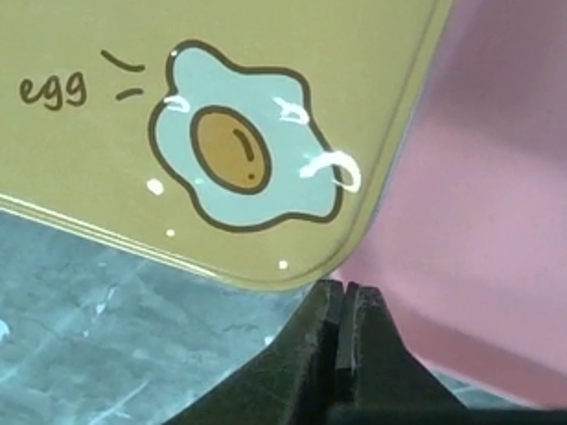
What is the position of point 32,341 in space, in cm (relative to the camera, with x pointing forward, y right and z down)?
(24.9, -7.4, 3.8)

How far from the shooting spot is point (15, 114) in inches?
5.53

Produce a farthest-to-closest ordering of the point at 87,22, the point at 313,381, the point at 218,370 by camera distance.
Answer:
the point at 218,370, the point at 87,22, the point at 313,381

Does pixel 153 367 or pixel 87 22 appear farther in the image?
pixel 153 367

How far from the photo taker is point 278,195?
0.138 meters

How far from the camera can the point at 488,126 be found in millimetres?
194

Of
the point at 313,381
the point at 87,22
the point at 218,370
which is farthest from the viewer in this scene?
the point at 218,370

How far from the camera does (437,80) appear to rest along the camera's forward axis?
190 millimetres

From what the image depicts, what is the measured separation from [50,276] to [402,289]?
3.93 inches

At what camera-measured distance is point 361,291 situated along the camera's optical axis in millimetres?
138

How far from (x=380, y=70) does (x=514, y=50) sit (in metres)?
0.071

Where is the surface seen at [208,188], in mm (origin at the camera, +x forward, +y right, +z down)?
(139, -12, -4)

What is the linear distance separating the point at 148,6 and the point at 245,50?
0.017m

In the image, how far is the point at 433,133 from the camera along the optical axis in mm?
197

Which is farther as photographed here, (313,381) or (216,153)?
(216,153)

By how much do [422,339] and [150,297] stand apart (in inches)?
3.10

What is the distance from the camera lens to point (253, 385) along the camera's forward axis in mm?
95

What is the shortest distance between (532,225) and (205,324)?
0.321 ft

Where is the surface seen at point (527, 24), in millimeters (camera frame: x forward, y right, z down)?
(180, 57, -44)

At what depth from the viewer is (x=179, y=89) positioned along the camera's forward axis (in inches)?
5.26

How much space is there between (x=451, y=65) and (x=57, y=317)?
136 millimetres

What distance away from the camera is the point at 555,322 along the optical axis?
0.712 feet
